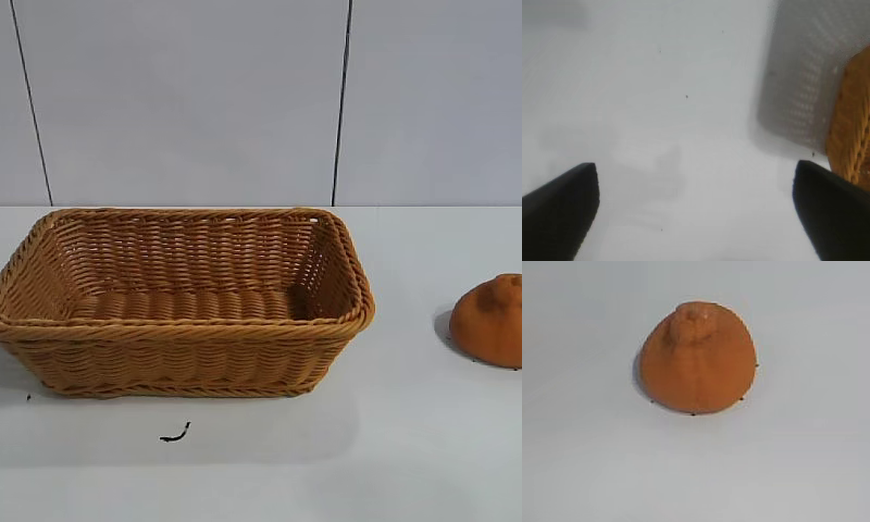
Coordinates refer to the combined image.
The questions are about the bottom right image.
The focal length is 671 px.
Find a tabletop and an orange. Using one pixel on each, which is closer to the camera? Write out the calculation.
Tabletop: at (861, 319), depth ≈ 53.4 cm
Orange: at (698, 358), depth ≈ 46.3 cm
Compare the depths: 46.3 < 53.4
Answer: orange
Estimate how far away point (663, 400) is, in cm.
46.9
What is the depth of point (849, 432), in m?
0.45
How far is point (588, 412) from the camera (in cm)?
47.0
